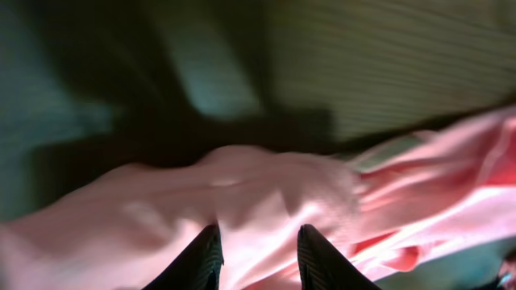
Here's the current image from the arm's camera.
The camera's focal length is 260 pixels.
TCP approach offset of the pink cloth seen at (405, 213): 6 cm
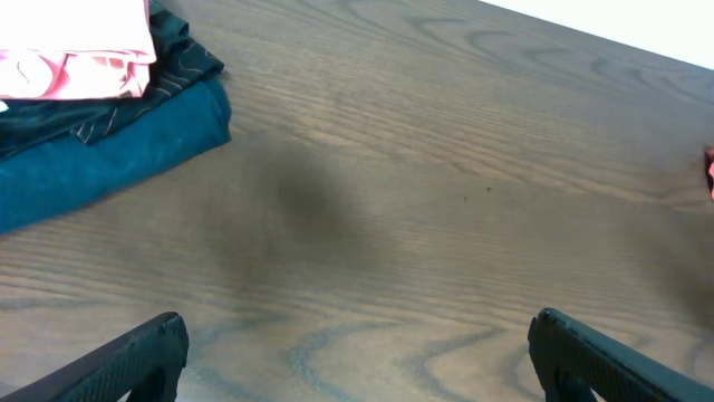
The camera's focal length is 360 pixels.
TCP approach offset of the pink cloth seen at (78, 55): 20 cm
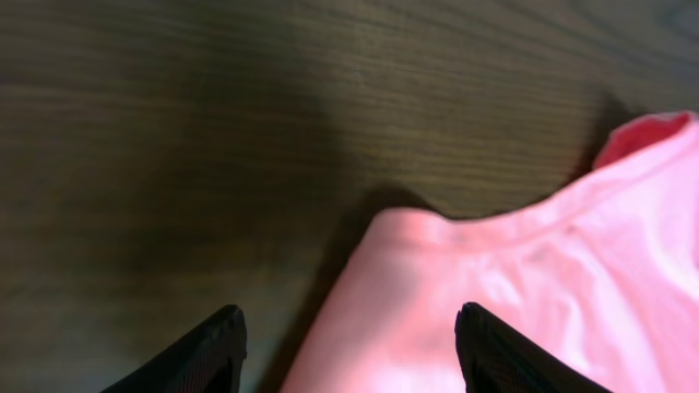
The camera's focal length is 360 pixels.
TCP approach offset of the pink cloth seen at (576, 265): 10 cm
